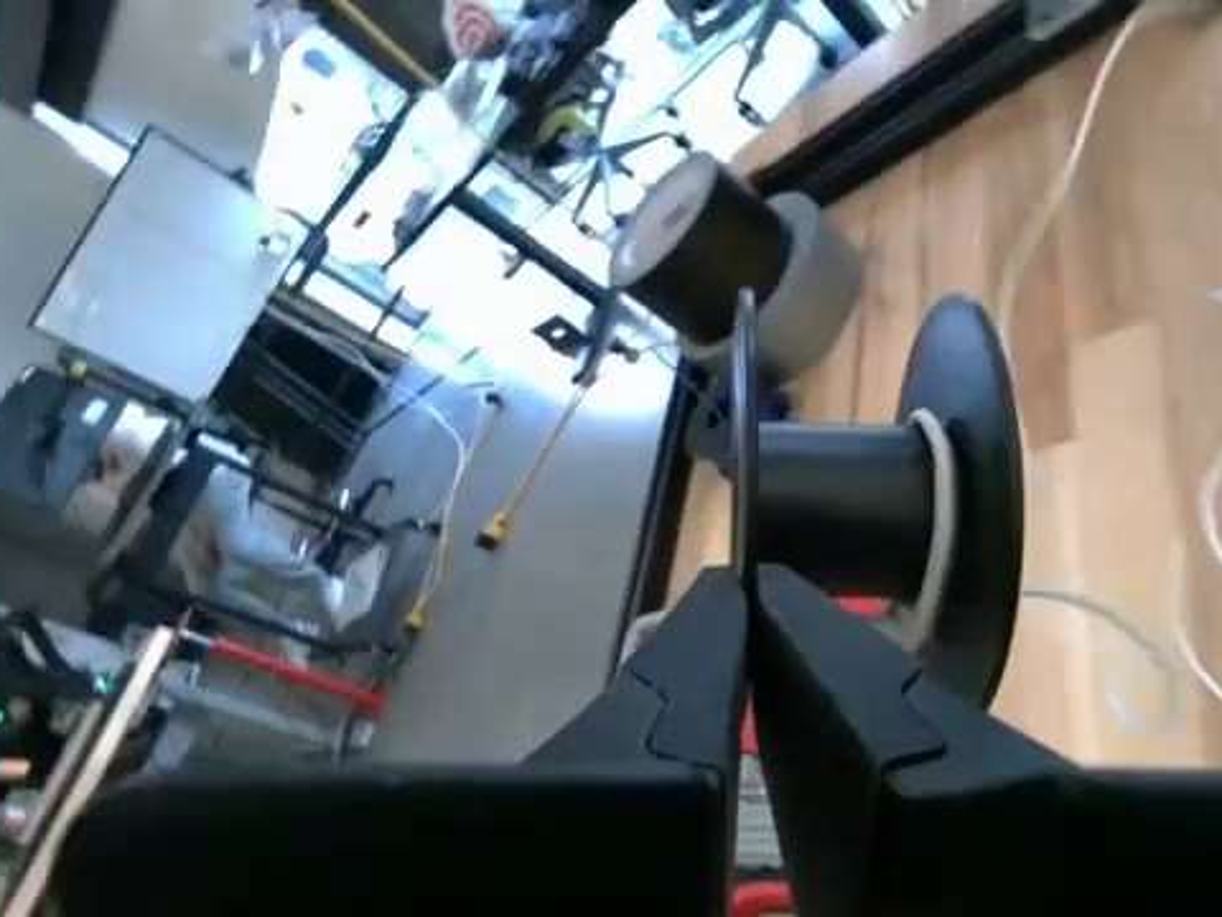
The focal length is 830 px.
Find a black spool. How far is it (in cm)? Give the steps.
Position in the image: (703, 250)
Opposite edges: (658, 315), (749, 189)
Apparent size = sqrt((749 - 658)^2 + (315 - 189)^2) = 155 px
Physical size ≈ 9.9 cm
Distance from the camera = focal length * physical size / apparent size = 830 * 9.9 / 155 = 53.0 cm
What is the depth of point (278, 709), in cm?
323.3
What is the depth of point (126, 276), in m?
3.722
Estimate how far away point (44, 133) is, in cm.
388.0
